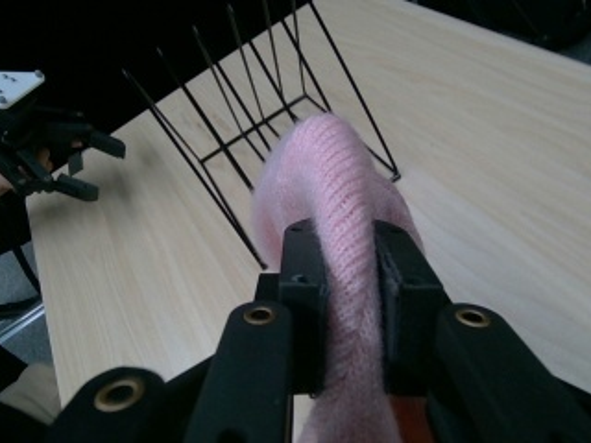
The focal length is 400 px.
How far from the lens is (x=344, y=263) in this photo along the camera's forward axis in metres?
0.084

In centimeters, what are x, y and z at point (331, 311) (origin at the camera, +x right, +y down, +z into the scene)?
(0.7, 1.8, 8.2)

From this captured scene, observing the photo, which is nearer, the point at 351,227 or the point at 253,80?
the point at 351,227

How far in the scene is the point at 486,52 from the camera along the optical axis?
17.85 inches

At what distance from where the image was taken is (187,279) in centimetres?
40.3

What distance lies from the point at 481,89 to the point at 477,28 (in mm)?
111

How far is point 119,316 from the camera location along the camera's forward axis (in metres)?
0.403

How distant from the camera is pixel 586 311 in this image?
0.278 metres

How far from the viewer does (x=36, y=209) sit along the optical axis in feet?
1.816

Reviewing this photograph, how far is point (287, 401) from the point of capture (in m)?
0.052

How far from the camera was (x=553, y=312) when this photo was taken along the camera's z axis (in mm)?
284

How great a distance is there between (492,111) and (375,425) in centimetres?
40.3

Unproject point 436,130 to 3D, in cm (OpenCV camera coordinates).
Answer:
(14.7, -9.5, 41.4)

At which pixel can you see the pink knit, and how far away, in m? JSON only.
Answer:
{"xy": [346, 229], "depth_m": 0.087}

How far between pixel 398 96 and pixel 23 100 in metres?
0.403

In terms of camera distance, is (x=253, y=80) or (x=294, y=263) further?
(x=253, y=80)

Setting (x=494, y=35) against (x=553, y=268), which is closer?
(x=553, y=268)

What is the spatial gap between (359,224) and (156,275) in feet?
1.214
